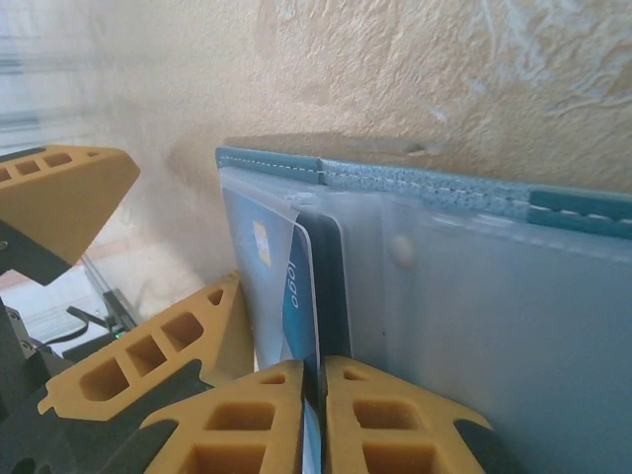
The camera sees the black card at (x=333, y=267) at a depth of 0.088 metres.
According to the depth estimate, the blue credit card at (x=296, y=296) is 0.095 metres from the camera.
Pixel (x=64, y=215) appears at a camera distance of 0.180 metres.
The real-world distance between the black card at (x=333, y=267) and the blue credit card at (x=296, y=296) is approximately 0.014 metres.
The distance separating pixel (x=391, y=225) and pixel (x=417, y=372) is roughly 0.032 metres.
